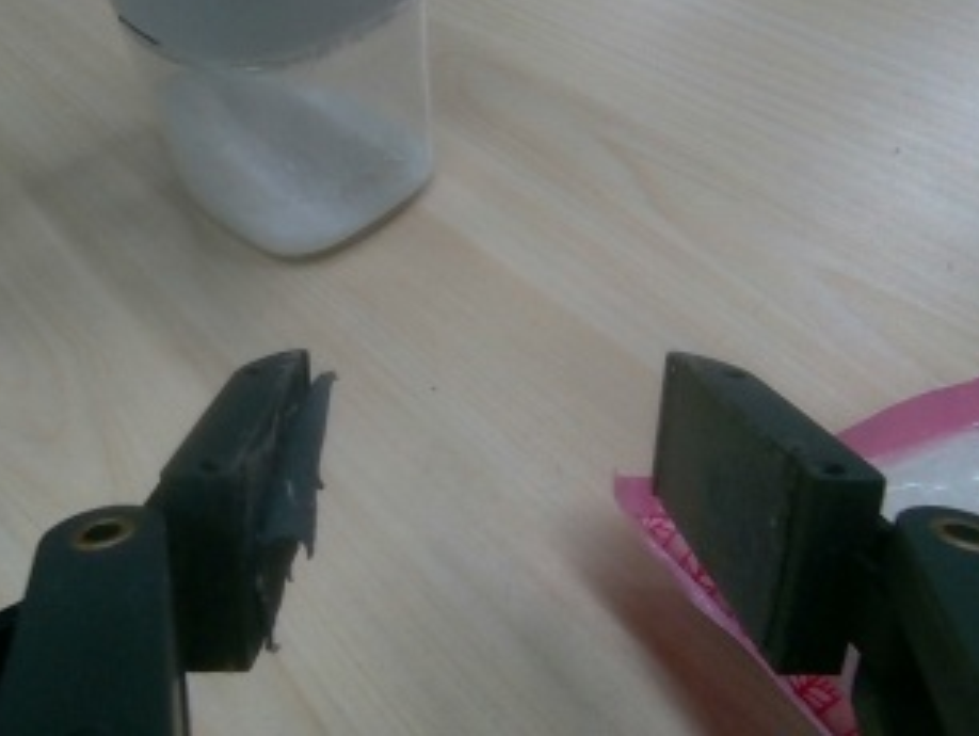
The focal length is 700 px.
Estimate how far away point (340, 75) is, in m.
0.174
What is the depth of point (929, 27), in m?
0.284
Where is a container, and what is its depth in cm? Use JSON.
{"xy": [279, 49], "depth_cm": 15.9}
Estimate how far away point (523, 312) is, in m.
0.200
